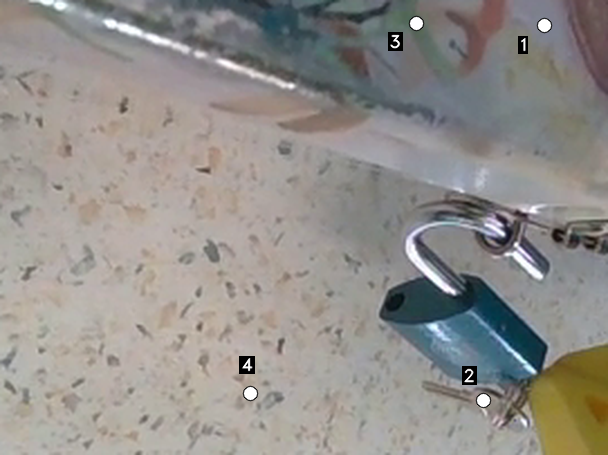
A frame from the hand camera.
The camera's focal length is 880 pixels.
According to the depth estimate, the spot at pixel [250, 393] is 185 mm from the camera.
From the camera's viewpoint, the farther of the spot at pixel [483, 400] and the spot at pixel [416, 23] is the spot at pixel [483, 400].
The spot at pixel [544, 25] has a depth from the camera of 87 mm.
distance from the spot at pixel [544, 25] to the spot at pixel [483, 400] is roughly 108 mm
